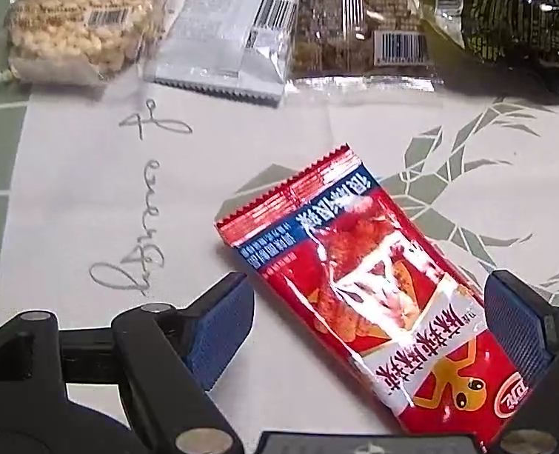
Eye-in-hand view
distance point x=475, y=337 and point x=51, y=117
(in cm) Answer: approx 19.9 centimeters
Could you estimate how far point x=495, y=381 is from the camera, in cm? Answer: Point x=495, y=381 sits about 17.6 centimeters away.
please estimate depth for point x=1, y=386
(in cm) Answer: 7.4 centimeters or so.
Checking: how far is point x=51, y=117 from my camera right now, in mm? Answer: It's about 233 millimeters away.
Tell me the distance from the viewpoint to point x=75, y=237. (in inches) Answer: 8.3 inches, roughly.
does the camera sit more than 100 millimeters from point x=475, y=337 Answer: Yes.
